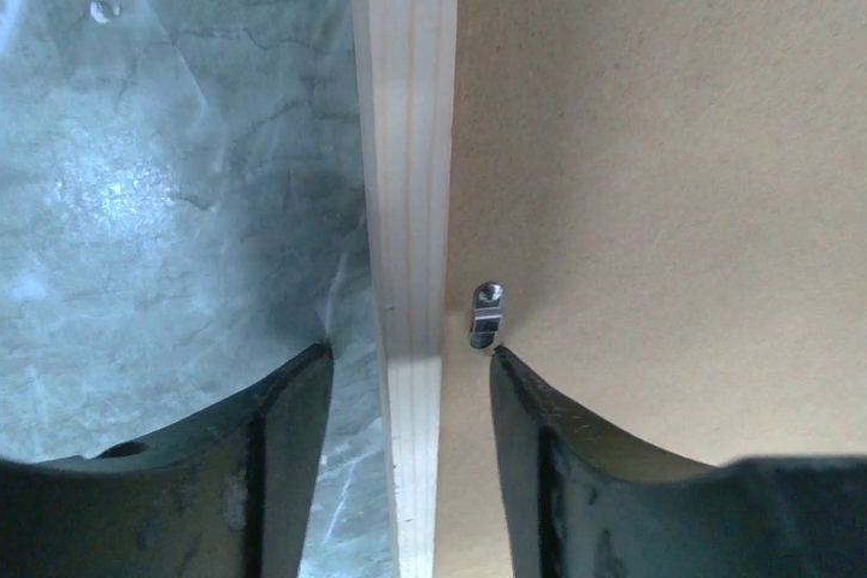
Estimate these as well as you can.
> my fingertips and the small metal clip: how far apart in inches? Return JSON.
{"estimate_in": 0.9}
